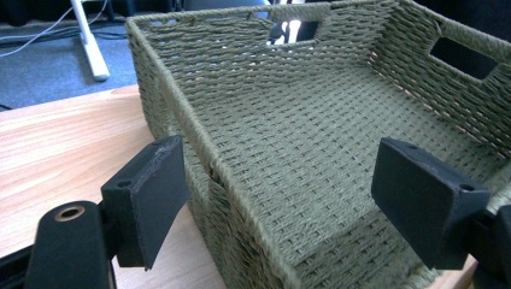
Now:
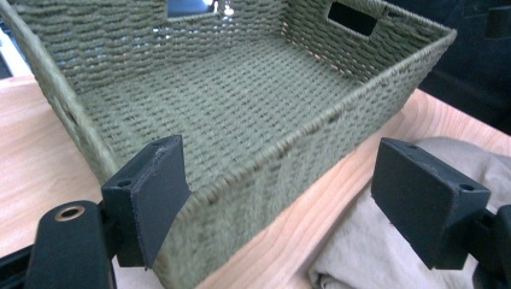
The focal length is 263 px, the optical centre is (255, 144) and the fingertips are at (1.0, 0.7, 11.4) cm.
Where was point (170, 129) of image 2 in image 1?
[259, 162]
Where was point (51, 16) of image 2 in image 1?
[168, 41]
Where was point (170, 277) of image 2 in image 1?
out of view
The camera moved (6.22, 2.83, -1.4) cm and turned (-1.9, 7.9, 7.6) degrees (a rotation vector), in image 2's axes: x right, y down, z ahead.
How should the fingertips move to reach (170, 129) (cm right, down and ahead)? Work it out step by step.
In image 1: (259, 162)
Lens distortion: small
Without the rotation = (259, 162) rotated by (1.9, -7.9, -7.6) degrees = (224, 155)
Disparity in x = 224 − 170 = 54 px
Pixels from centre = 224 − 255 = -31 px
Depth = (focal length × move right − pixels from centre × move ahead) / disparity = (263 × 6.22 − (-31) × (-1.4)) / 54 = (1635.86 − 43.4) / 54 = 1592.46 / 54 = 29.5 cm
Right of the camera = (x − centre x) × depth / focal length = (170 − 255) × 29.5 / 263 = -9.5 cm
Down from the camera = (y − centre y) × depth / focal length = (129 − 144) × 29.5 / 263 = -1.7 cm
Offset = (right, down, depth) − fingertips = (-9.5, -1.7, 29.5) − (1.0, 0.7, 11.4) = (-10.5, -2.4, 18.1) cm
Is that point where the fingertips would close? no
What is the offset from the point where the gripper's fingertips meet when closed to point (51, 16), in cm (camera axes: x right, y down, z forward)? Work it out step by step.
In image 1: (168, 41)
Lens distortion: small
Without the rotation = (168, 41) rotated by (1.9, -7.9, -7.6) degrees = (109, 40)
Disparity in x = 109 − 51 = 58 px
Pixels from centre = 109 − 255 = -146 px
Depth = (focal length × move right − pixels from centre × move ahead) / disparity = (263 × 6.22 − (-146) × (-1.4)) / 58 = (1635.86 − 204.4) / 58 = 1431.46 / 58 = 24.7 cm
Right of the camera ≈ -19.4 cm
Down from the camera ≈ -12.3 cm
Offset = (right, down, depth) − fingertips = (-19.4, -12.3, 24.7) − (1.0, 0.7, 11.4) = (-20.4, -13.0, 13.3) cm
Is that point where the fingertips would close? no
